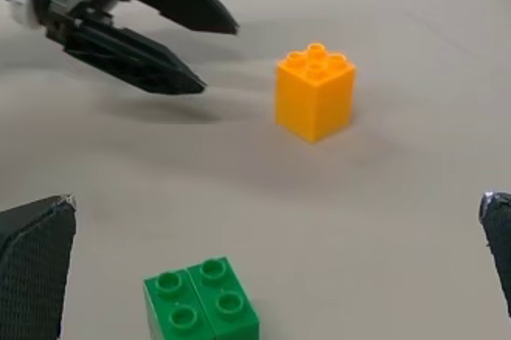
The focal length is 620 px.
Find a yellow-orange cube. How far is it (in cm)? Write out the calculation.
Pixel: (316, 79)
Endpoints: (316, 44), (316, 140)
Size in the image = 140 − 44 = 96 px
Physical size ≈ 5.1 cm
Depth = focal length × physical size / size in the image = 620 × 5.1 / 96 = 32.9 cm
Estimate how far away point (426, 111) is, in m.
0.346
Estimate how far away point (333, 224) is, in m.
0.270
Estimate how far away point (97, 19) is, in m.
0.316
